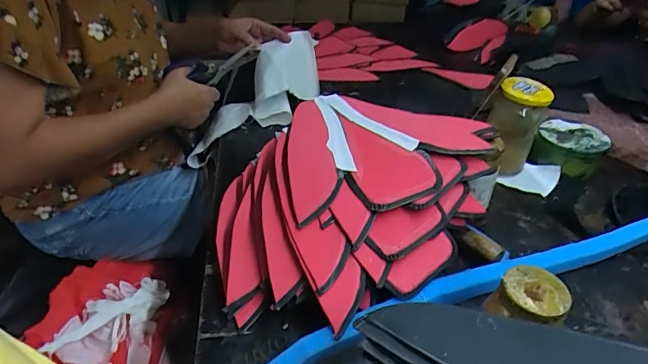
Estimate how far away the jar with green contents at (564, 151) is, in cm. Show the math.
Edge pixels: (539, 127), (607, 153)
Physical size ≈ 11.2 cm
Size in pixels = √((607 - 539)² + (153 - 127)²) = 73 px
Focal length ≈ 460 px
Distance = focal length × physical size / size in pixels = 460 × 11.2 / 73 = 70.6 cm
